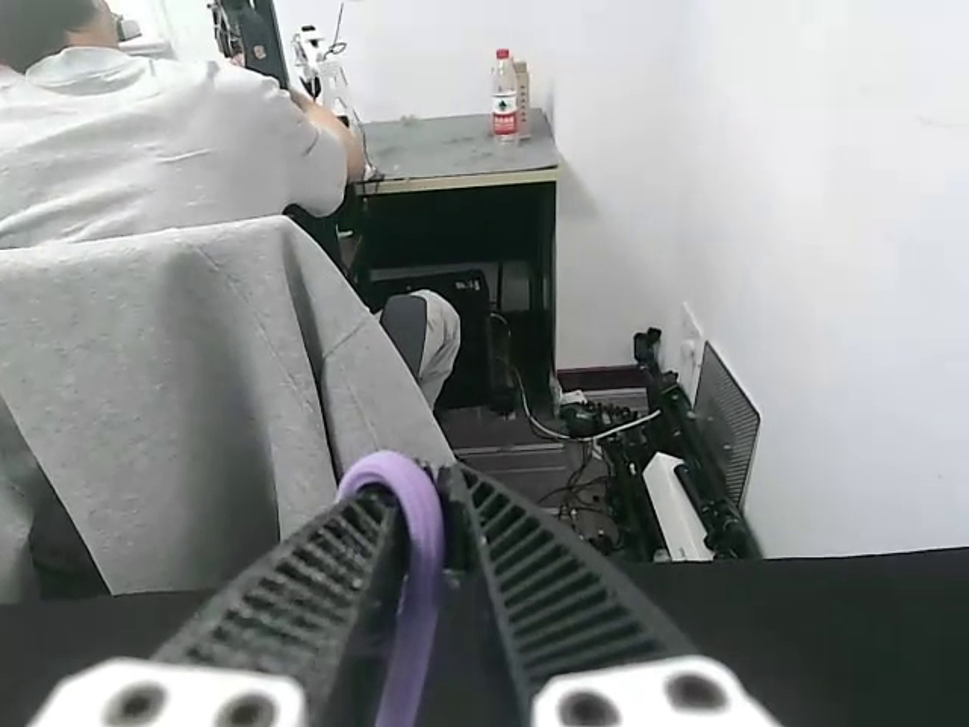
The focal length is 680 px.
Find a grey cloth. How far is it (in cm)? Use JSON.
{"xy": [183, 394], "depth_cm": 60.0}
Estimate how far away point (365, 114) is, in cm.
173.3
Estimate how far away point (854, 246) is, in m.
0.869
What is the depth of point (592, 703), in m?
0.075
